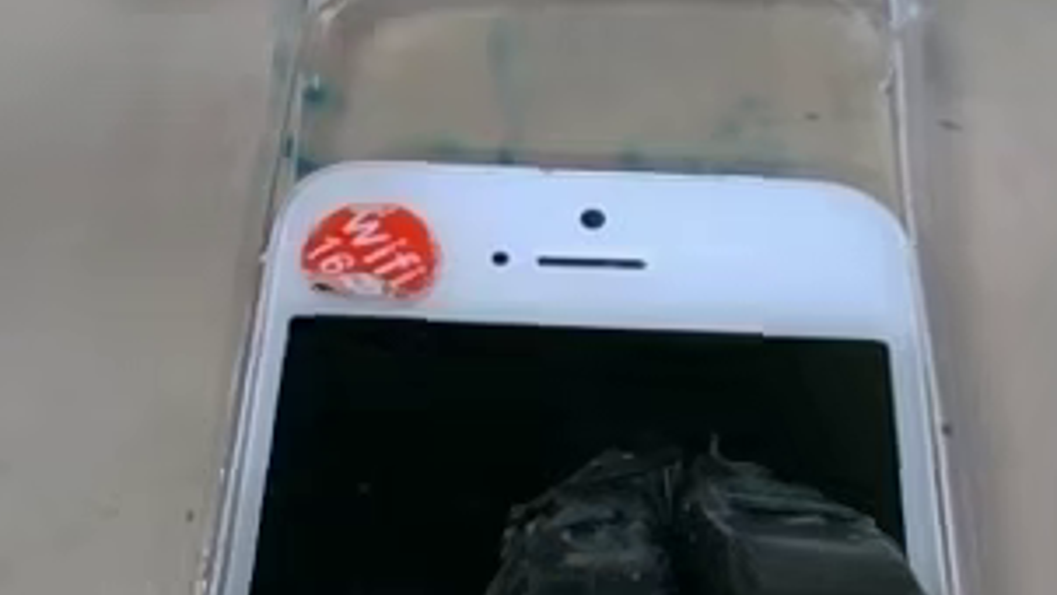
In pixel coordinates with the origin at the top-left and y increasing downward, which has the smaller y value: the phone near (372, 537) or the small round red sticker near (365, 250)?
the small round red sticker
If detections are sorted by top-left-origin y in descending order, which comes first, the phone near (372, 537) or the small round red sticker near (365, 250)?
the phone
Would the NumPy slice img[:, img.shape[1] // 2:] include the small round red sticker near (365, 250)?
no
